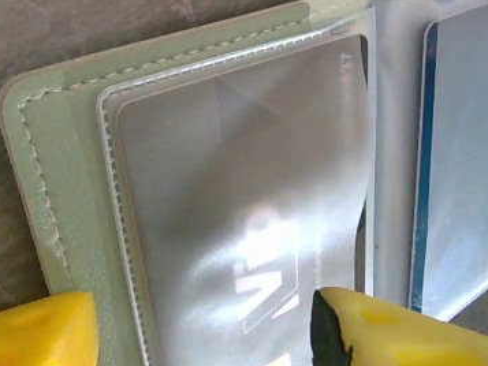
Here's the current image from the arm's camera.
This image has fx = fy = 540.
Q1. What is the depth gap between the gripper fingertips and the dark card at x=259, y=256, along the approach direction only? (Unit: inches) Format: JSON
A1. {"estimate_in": 0.6}

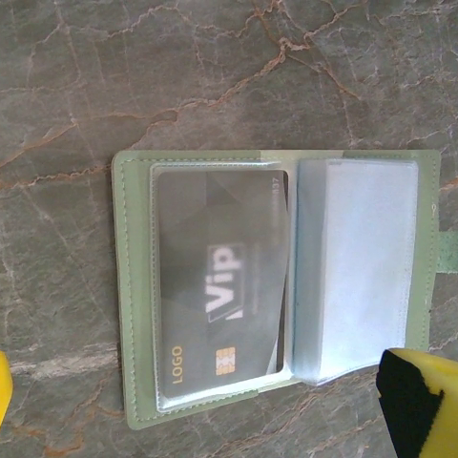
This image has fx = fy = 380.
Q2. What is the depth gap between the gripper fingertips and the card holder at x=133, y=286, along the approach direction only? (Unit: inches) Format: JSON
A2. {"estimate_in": 1.7}

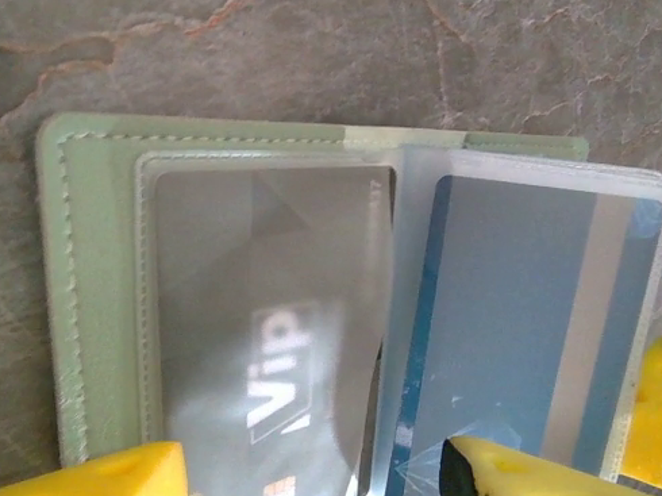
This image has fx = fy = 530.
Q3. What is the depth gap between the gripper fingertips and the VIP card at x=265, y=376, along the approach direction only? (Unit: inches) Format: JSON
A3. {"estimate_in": 0.8}

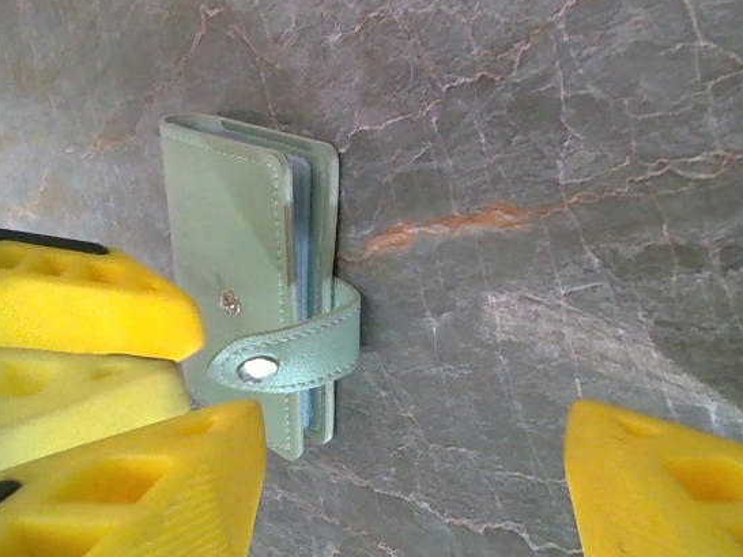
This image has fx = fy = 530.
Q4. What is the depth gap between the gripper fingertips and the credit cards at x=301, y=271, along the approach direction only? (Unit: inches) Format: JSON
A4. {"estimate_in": 2.5}

